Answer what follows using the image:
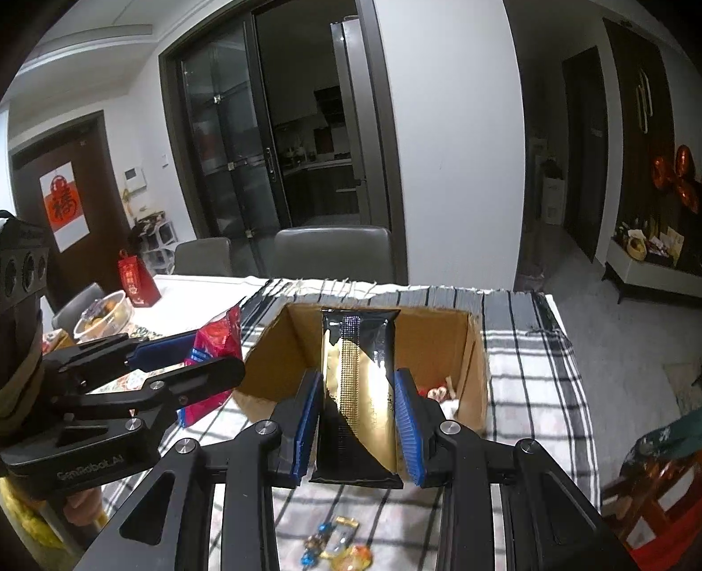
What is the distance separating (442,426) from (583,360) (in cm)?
163.2

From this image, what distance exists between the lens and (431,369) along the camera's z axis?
0.336m

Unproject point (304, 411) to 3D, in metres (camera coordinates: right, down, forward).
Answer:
(-0.016, 0.043, 0.087)

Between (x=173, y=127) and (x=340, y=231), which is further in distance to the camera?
(x=173, y=127)

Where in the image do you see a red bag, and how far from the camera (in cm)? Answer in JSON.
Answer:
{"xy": [137, 279], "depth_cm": 71.9}

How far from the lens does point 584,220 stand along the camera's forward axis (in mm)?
2003

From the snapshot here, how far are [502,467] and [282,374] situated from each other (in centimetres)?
31.1

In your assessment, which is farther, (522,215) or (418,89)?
(522,215)

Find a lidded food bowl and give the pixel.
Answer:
(100, 314)

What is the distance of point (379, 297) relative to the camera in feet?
1.964

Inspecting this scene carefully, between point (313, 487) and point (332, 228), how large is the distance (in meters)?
0.617

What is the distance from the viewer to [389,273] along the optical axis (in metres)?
0.668

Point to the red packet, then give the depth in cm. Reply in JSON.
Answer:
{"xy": [215, 342], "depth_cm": 12.5}

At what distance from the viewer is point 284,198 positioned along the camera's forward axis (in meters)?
1.594

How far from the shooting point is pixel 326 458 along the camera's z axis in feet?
0.323

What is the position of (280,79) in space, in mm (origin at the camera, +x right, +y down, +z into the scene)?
(-949, -2779, 2840)

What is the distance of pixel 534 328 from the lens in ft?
1.412

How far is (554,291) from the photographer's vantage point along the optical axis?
1618 millimetres

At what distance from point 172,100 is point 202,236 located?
3.702 feet

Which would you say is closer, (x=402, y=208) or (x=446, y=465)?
(x=446, y=465)
